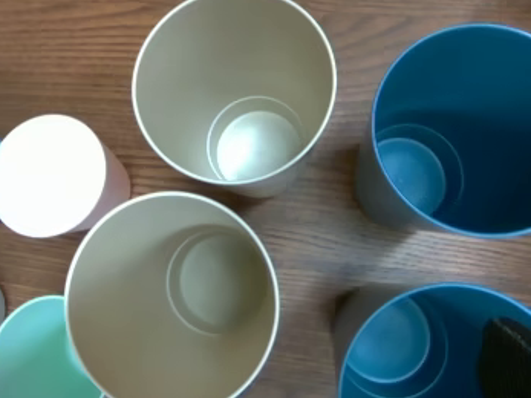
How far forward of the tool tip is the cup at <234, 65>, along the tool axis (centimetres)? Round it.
23

